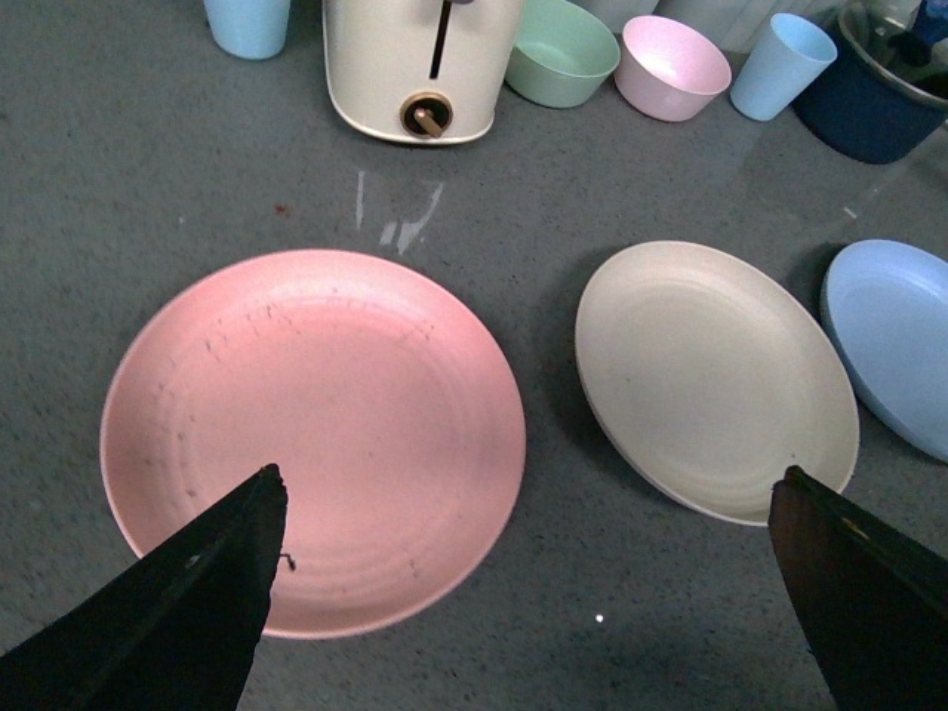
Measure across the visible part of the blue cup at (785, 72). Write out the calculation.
Real size ~ 6.4 cm
Edge pixels: (752, 52), (806, 86)
Size in pixels = sqrt((806 - 752)**2 + (86 - 52)**2) = 64 px
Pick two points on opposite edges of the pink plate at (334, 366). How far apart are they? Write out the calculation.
Real size ~ 21.9 cm
Edge pixels: (142, 330), (490, 545)
Size in pixels = sqrt((490 - 142)**2 + (545 - 330)**2) = 409 px
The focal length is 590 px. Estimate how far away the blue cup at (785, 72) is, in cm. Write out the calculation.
Distance = focal length * real size / size in pixels = 590 * 6.4 / 64 = 59.0 cm
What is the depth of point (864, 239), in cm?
57.5
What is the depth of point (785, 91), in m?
0.60
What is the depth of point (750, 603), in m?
0.35
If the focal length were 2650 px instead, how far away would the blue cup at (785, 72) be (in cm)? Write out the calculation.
Distance = focal length * real size / size in pixels = 2650 * 6.4 / 64 = 265.0 cm
